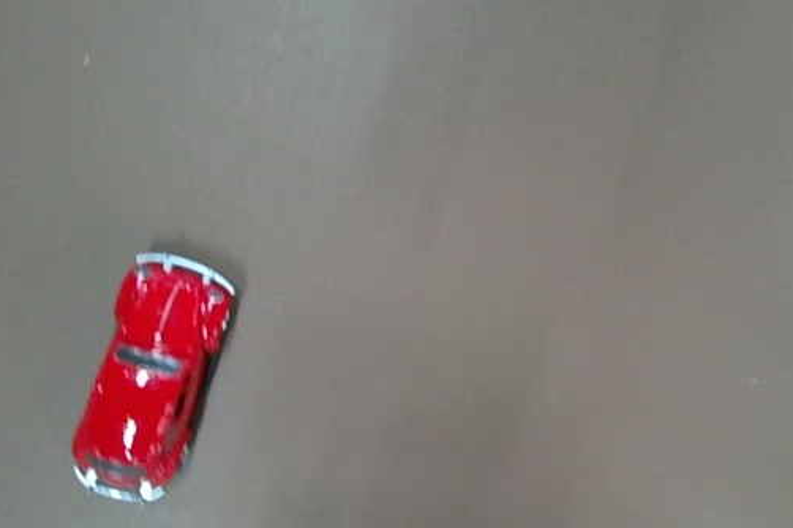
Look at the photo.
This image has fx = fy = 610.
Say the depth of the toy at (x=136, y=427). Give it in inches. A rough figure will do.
approximately 11 inches
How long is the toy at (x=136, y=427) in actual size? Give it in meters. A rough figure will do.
approximately 0.12 meters
